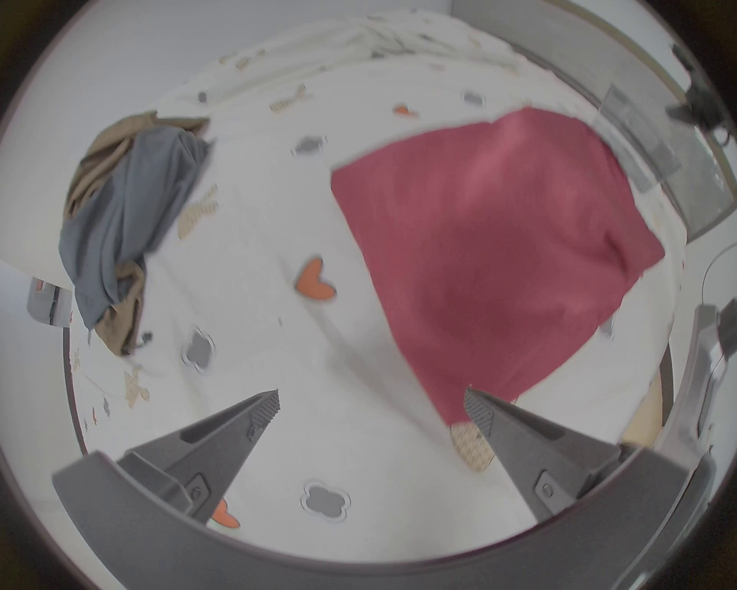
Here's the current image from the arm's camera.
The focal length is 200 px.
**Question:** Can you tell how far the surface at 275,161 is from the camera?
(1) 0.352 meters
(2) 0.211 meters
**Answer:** 2

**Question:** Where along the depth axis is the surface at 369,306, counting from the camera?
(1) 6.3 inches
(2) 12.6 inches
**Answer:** 1

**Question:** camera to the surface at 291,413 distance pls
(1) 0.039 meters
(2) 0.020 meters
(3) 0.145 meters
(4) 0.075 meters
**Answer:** 3

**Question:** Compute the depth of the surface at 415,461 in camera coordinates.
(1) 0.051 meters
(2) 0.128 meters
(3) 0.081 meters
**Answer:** 2

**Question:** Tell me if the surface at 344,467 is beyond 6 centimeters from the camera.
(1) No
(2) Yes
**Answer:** 2

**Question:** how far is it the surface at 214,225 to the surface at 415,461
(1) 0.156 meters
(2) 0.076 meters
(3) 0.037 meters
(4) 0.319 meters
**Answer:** 4

